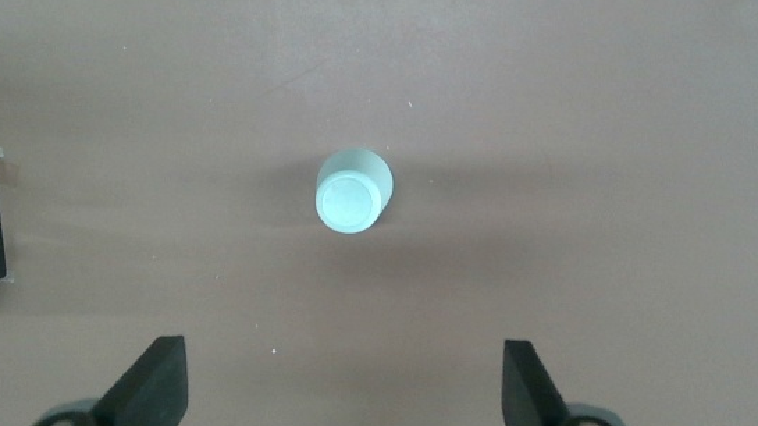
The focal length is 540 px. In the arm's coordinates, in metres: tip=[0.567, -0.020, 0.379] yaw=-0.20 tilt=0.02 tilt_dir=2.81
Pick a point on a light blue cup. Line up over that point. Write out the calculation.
Light blue cup: pixel (356, 183)
Where the gripper would land: (377, 185)
Gap right in the image ≈ -0.017 m
Gap up in the image ≈ 0.004 m
Image right, in the arm's axes = (cos(yaw), sin(yaw)) = (cos(-0.20), sin(-0.20)) = (0.980, -0.199)
Image up, in the arm's axes = (-sin(yaw), cos(yaw)) = (0.199, 0.980)
Move = gap right × image right + gap up × image up = -0.017 × (0.980, -0.199) + 0.004 × (0.199, 0.980) = (-0.016, 0.007) m
New position = tip + move = (0.567, -0.020) + (-0.016, 0.007) = (0.551, -0.013) m
Length of the move = √((-0.016)² + 0.007²) = 0.017 m
Already lined up (within 0.02 m)? 0.017 < 0.02, so yes
